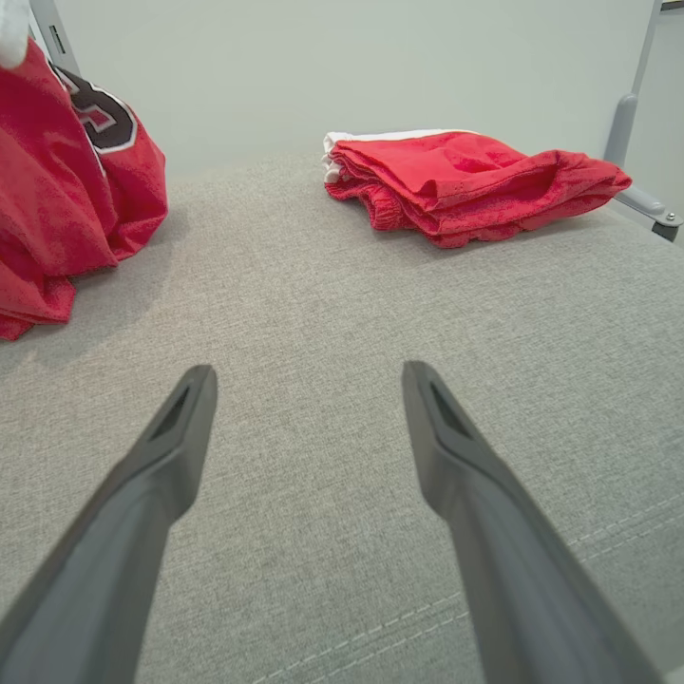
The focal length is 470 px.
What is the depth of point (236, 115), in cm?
75.4
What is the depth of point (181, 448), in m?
0.082
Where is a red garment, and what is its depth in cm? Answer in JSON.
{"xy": [442, 181], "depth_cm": 27.4}
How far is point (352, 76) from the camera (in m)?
0.761
